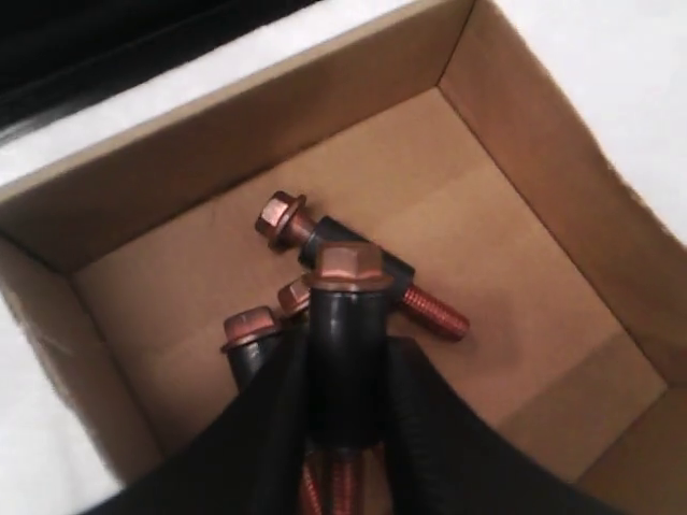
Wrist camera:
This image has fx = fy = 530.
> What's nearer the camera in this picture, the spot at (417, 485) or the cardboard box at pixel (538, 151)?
spot at (417, 485)
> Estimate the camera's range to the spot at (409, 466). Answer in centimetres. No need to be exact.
9
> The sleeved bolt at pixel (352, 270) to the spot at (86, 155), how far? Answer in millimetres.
64
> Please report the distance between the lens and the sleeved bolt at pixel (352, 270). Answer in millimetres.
109
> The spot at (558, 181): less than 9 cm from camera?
No
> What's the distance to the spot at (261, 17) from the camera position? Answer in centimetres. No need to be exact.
19
